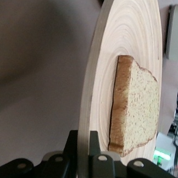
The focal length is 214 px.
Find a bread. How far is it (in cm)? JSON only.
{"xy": [137, 106], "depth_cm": 25.6}
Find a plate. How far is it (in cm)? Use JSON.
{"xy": [126, 35], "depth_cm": 24.0}
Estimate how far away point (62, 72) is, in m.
0.322
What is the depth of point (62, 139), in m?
0.349
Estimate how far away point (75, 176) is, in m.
0.135
